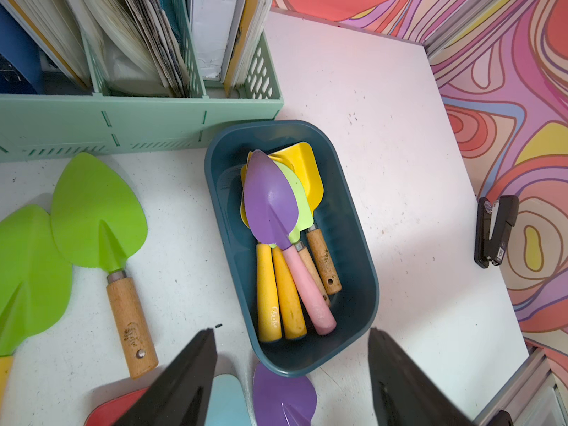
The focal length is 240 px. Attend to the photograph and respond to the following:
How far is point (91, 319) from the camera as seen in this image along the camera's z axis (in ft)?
0.737

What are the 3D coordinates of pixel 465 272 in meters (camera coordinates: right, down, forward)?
(0.360, 0.110, 0.462)

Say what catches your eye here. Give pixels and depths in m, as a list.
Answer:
- pink handle (270, 195): 0.262 m

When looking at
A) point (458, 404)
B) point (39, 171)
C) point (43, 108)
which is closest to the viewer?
point (43, 108)

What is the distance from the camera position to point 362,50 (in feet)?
1.554

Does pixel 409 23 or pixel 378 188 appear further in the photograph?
pixel 409 23

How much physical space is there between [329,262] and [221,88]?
26.2cm

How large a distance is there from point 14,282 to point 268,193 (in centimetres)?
22.9

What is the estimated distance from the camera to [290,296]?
0.279 m

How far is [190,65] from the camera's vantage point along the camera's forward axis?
0.801ft

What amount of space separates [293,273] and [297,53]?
13.43 inches

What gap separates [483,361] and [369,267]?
0.356 m

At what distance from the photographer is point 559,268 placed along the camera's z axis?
0.475m

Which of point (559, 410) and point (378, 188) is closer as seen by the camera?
point (378, 188)

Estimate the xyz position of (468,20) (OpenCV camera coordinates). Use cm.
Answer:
(43.6, -42.6, 54.2)

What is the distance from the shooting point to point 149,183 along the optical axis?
26.7 cm

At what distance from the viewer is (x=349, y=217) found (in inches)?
11.80

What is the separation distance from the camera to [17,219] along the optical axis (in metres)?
0.205
